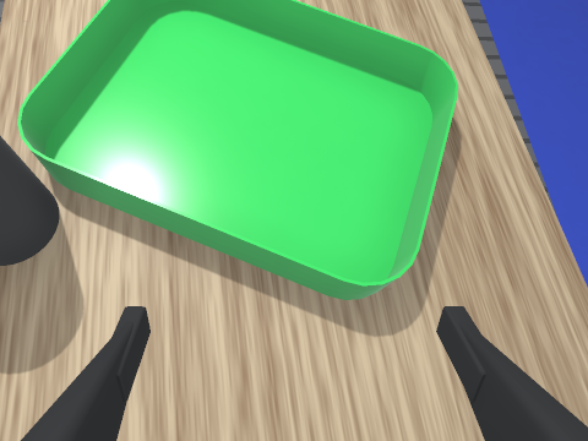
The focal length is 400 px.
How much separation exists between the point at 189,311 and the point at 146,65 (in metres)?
0.216

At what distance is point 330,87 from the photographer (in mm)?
358

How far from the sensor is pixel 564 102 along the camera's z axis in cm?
141.9

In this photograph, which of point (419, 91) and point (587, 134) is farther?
point (587, 134)

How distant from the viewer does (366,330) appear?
0.922 feet

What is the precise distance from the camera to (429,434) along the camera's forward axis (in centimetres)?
26.1

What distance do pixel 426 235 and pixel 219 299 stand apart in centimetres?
16.5

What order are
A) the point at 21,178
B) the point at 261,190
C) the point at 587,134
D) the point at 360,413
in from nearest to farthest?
the point at 21,178
the point at 360,413
the point at 261,190
the point at 587,134

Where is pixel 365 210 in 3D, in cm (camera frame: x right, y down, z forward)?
(5.5, -0.8, 31.5)

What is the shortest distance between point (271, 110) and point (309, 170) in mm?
64

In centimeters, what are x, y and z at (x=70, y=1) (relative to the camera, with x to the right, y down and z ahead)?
(-20.7, -20.3, 35.8)

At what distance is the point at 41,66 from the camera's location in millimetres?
326

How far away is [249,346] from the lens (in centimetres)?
26.4

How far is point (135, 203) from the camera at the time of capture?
0.860 ft

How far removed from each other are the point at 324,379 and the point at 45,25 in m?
0.377

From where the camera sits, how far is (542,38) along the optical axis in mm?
1533

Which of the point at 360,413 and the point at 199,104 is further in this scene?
the point at 199,104
